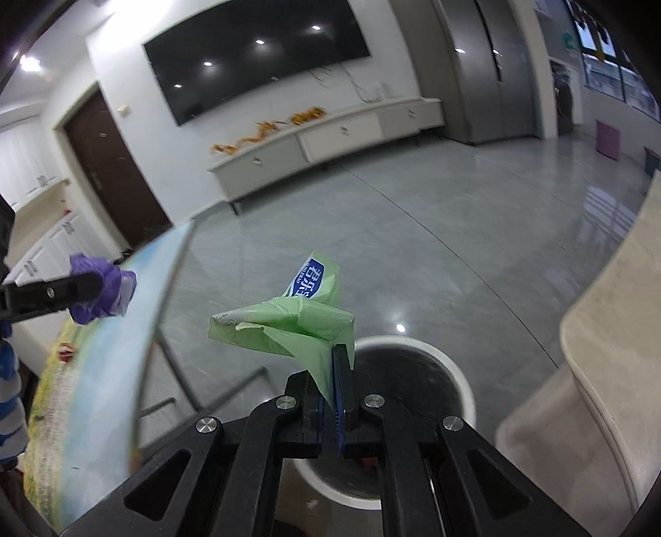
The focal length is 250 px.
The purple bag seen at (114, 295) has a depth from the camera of 12.1 cm.
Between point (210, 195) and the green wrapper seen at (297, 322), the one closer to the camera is the green wrapper seen at (297, 322).
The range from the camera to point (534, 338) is 50.9 cm.
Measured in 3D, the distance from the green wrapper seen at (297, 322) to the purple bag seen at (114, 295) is 12.3 cm.
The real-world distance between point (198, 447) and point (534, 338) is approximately 76.1 cm.
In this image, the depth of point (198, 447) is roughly 5.4 cm.
